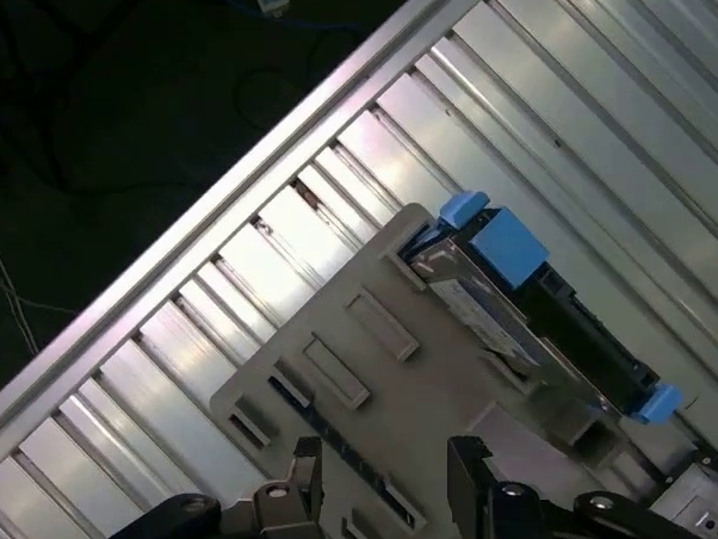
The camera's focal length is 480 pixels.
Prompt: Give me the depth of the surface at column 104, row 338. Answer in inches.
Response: Approximately 13.3 inches

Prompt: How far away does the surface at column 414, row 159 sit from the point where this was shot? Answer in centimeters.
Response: Approximately 34.8 centimeters

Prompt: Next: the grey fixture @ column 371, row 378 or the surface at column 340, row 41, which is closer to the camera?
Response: The grey fixture @ column 371, row 378

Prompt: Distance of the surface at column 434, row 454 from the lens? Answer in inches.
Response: Approximately 13.0 inches

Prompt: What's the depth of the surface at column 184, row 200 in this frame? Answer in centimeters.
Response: Approximately 117.8 centimeters

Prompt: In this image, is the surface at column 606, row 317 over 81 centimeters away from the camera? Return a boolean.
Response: False

